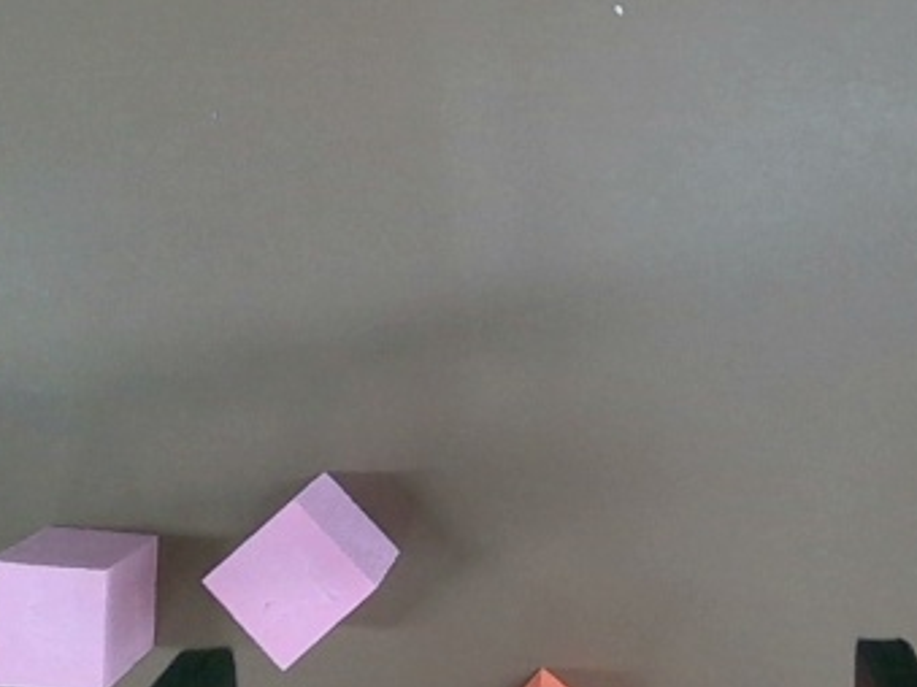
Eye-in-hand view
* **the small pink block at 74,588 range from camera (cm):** 50.3
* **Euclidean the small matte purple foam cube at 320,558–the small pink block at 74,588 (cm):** 12.1
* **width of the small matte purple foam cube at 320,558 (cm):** 7.8
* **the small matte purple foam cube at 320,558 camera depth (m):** 0.503
